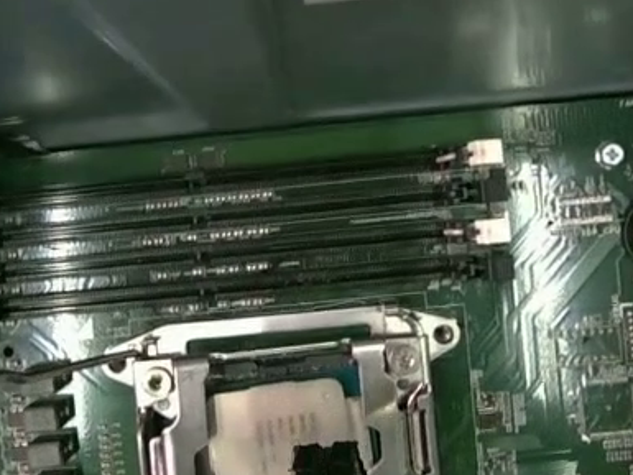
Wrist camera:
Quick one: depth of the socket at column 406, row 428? 0.186 metres
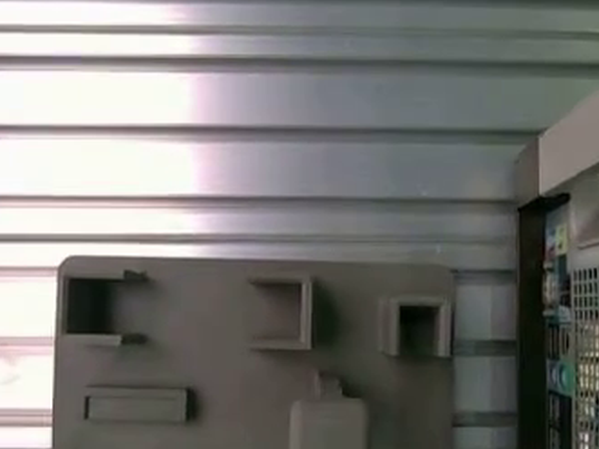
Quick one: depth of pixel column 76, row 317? 0.370 metres
